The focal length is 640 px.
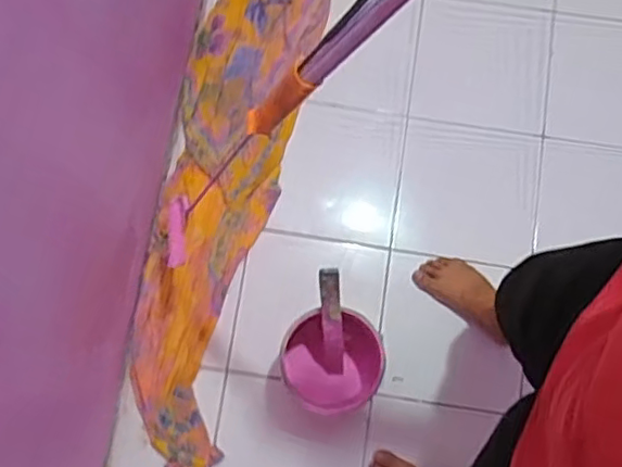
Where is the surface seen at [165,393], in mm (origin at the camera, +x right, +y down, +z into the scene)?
(-287, 316, 1263)

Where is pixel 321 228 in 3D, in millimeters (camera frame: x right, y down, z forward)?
(23, -10, 1364)

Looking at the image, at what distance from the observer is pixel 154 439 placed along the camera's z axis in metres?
1.244

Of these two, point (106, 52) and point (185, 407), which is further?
point (106, 52)

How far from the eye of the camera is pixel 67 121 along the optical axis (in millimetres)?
1367

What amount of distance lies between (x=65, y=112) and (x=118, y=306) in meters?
0.435

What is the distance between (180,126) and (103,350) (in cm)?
49.5

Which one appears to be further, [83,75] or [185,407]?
[83,75]

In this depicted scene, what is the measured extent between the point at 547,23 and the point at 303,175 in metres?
0.682

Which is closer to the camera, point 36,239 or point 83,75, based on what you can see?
point 36,239

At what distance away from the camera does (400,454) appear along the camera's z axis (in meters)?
1.260

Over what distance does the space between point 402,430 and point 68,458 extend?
0.617 metres

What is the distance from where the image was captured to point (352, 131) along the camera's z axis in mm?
1417

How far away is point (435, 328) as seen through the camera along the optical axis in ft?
4.287

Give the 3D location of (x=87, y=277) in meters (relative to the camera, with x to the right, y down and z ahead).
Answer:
(-0.441, 0.087, 1.262)

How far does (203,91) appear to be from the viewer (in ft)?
4.570

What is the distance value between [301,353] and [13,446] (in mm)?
544

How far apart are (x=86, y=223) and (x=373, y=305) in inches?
23.87

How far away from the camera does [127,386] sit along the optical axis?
1253 millimetres

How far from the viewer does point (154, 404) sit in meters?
1.257

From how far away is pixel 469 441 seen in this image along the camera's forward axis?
125.3 cm
